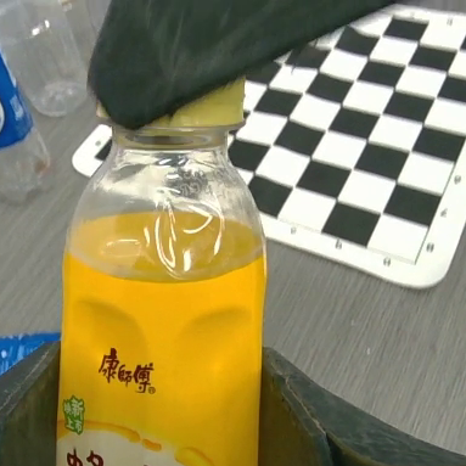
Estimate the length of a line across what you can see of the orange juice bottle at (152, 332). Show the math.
Real size: about 4.6 cm
Opposite edges: (62, 329), (260, 337)
Size in the image = sqrt((260 - 62)^2 + (337 - 329)^2) = 198 px
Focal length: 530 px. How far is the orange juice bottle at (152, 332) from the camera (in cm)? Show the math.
Distance from the camera = focal length * real size / size in the image = 530 * 4.6 / 198 = 12.3 cm
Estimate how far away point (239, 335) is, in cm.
11.6
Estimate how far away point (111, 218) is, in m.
0.110
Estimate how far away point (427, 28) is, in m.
0.530
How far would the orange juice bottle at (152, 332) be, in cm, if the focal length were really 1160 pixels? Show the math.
Distance from the camera = focal length * real size / size in the image = 1160 * 4.6 / 198 = 26.9 cm
